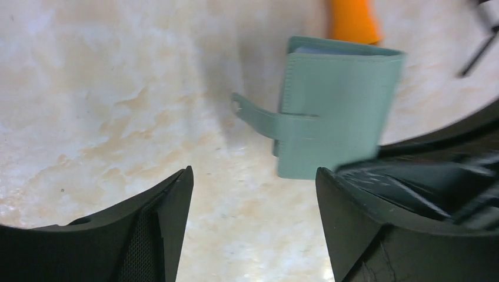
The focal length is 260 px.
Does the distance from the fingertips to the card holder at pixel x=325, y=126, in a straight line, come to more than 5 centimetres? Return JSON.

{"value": true}

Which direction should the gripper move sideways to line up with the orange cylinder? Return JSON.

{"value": "right"}

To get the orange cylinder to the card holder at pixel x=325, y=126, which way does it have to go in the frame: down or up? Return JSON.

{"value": "down"}

